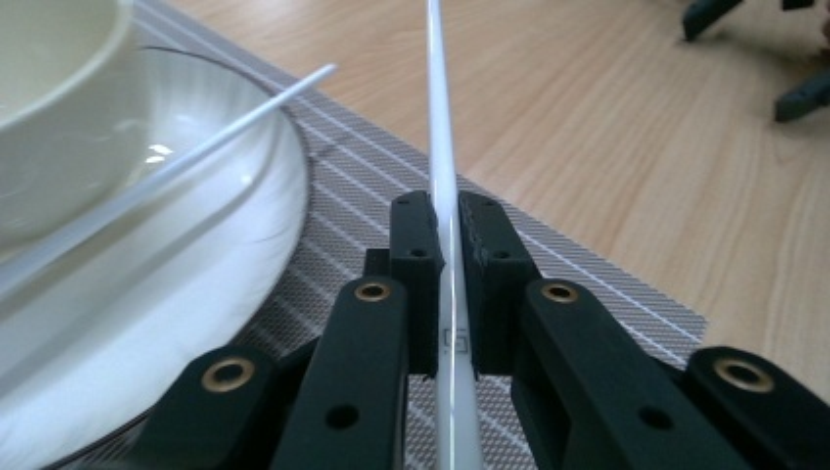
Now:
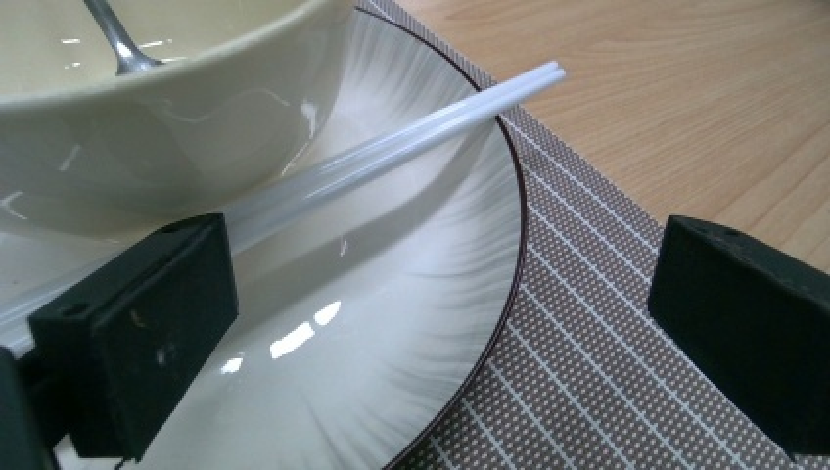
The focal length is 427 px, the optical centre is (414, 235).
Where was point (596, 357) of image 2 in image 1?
hidden
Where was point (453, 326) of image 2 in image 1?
[273, 266]
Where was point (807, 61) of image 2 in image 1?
[556, 21]
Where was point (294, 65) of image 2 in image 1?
[92, 110]
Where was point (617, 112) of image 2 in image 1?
[410, 89]
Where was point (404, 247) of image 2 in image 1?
[241, 226]
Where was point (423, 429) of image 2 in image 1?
[242, 325]
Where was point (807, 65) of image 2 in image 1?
[556, 25]
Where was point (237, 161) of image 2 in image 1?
[72, 185]
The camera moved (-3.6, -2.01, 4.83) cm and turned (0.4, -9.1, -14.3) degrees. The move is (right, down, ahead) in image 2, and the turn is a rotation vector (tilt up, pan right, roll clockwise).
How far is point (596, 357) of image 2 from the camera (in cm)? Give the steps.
Same point in image 1: hidden, so can't triangulate
Depth by eye ≈ 12.4 cm
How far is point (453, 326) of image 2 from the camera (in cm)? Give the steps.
Same point in image 1: (273, 266)
Lens distortion: small
Without the rotation = (273, 266) rotated by (-0.4, 9.1, 14.3) degrees = (341, 242)
Disparity in x = 341 - 453 = -112 px
Pixels from centre = 341 - 414 = -73 px
Depth = (focal length × move right - pixels from centre × move ahead) / disparity = (427 × (-3.6) - (-73) × 4.83) / (-112) = (-1537.2 - (-352.59)) / (-112) = -1184.61 / (-112) = 10.6 cm
